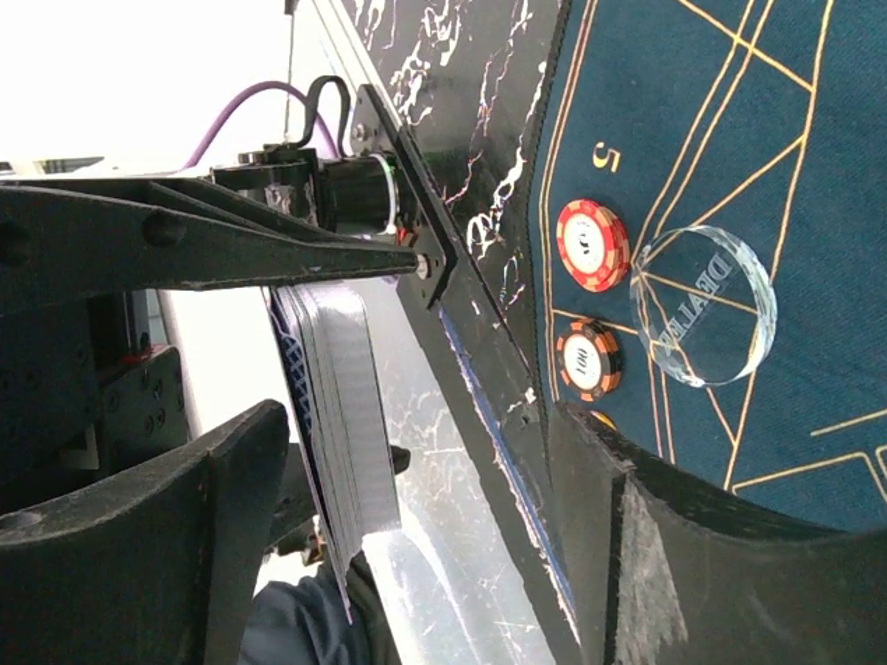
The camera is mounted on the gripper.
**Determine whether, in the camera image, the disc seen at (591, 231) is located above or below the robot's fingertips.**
In the camera image, the disc seen at (591, 231) is above the robot's fingertips.

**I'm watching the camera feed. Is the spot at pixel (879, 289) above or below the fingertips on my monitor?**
The spot at pixel (879, 289) appears above the fingertips in the shot.

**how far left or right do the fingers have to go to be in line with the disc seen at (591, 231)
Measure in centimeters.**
It's 7.6 cm right.

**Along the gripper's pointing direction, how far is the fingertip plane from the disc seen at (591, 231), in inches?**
Roughly 5.2 in.

